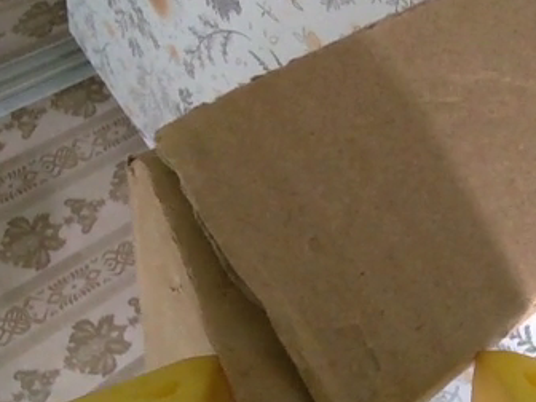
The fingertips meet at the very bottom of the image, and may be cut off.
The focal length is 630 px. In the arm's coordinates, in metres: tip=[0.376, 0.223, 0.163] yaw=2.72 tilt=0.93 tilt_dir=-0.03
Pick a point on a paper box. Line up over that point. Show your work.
Paper box: pixel (393, 195)
Going straight down, the gripper lands at: (353, 383)
Gap right in the image ≈ -0.011 m, after correcting for the viewing angle (in raw pixels, the point is right of the landing spot)
Gap up in the image ≈ 0.020 m
Image right, in the arm's axes = (cos(yaw), sin(yaw)) = (cos(2.72), sin(2.72)) = (-0.912, 0.409)
Image up, in the arm's axes = (-sin(yaw), cos(yaw)) = (-0.409, -0.912)
Move = gap right · image right + gap up · image up = -0.011 · (-0.912, 0.409) + 0.020 · (-0.409, -0.912) = (0.002, -0.023) m
Goal = tip + move = (0.376, 0.223) + (0.002, -0.023) = (0.378, 0.200) m
Distance to move = √(0.002² + (-0.023)²) = 0.023 m
Already lined up (within 0.02 m)? 0.023 ≥ 0.02, so no
